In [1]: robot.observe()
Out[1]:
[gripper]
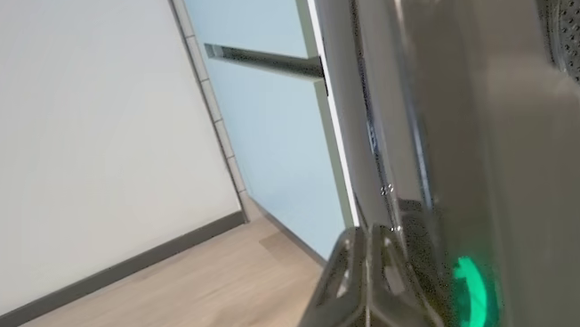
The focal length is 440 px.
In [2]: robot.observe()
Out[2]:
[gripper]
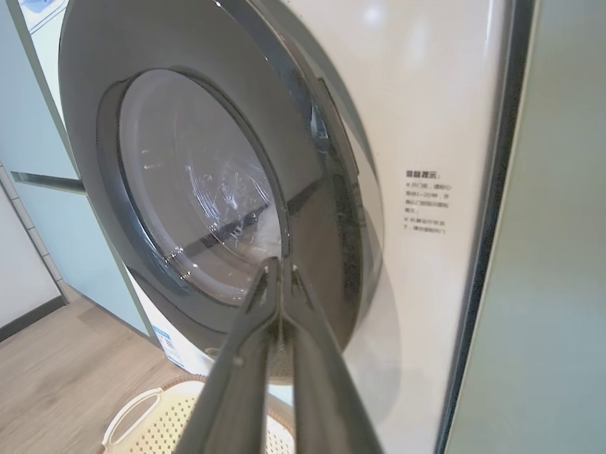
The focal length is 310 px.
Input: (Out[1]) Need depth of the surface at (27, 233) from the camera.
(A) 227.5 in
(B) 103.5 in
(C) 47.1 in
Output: (C) 47.1 in
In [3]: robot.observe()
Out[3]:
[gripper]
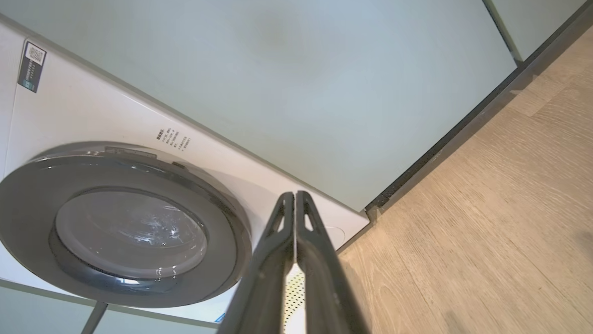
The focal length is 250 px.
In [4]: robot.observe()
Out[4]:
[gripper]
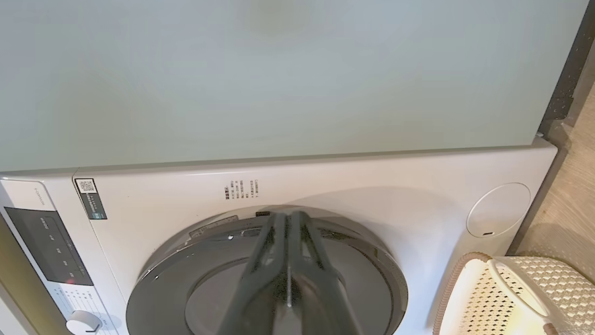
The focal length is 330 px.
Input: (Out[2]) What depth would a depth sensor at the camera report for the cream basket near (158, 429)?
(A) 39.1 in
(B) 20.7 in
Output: (B) 20.7 in
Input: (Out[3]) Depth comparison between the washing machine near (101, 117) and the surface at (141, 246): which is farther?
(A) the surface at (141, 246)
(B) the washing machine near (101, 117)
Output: (A) the surface at (141, 246)
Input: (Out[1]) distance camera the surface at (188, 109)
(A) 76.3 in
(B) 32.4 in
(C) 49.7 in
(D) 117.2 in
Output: (C) 49.7 in
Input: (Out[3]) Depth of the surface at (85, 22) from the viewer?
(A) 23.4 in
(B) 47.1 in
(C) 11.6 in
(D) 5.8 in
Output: (C) 11.6 in
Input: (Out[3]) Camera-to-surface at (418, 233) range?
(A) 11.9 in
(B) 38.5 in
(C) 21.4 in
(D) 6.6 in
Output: (C) 21.4 in
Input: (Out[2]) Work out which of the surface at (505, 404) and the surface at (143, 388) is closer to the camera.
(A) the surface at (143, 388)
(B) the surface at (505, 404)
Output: (B) the surface at (505, 404)
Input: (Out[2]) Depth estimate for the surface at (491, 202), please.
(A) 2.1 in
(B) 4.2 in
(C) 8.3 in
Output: (C) 8.3 in
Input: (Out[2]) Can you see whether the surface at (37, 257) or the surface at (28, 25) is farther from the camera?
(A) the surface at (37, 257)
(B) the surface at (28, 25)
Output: (A) the surface at (37, 257)
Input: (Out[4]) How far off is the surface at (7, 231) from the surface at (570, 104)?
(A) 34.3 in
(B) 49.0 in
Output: (A) 34.3 in
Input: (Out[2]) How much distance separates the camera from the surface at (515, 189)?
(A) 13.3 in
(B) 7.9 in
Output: (B) 7.9 in
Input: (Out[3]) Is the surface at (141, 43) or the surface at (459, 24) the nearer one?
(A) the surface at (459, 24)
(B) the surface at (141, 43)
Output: (B) the surface at (141, 43)
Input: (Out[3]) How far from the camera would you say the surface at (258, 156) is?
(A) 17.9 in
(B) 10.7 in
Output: (A) 17.9 in
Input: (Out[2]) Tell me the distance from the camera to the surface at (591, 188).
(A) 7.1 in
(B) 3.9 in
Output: (A) 7.1 in
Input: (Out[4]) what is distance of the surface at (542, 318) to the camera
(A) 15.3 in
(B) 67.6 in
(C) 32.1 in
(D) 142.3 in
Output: (A) 15.3 in
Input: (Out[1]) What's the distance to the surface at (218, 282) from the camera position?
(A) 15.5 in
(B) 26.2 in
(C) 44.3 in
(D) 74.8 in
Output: (C) 44.3 in
